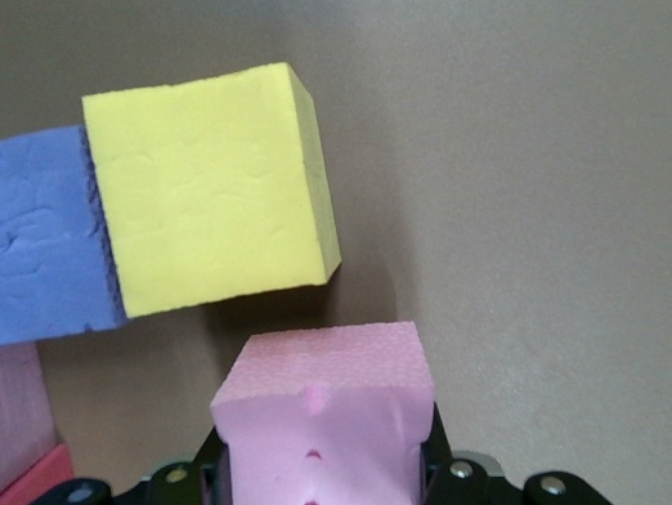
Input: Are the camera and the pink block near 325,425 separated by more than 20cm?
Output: No.
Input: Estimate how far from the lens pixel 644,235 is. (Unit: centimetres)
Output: Its depth is about 19.1cm.
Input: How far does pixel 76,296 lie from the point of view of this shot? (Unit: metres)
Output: Maybe 0.149m.
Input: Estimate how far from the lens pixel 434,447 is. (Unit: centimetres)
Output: Approximately 12.6cm.
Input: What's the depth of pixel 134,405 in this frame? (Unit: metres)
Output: Roughly 0.216m from the viewpoint.
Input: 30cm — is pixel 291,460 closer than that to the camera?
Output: Yes.
